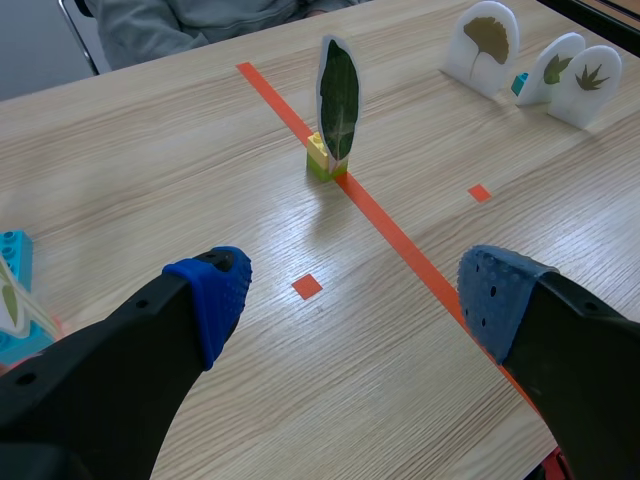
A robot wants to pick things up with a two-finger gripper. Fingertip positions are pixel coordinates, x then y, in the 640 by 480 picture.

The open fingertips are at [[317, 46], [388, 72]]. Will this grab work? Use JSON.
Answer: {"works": false, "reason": "misses"}

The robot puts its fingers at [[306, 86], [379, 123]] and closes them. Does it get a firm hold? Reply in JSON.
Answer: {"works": false, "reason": "misses"}

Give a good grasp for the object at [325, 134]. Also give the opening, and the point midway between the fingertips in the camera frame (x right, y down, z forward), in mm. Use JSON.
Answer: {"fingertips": [[309, 69], [367, 81]], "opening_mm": 49, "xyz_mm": [12, -140, 319]}

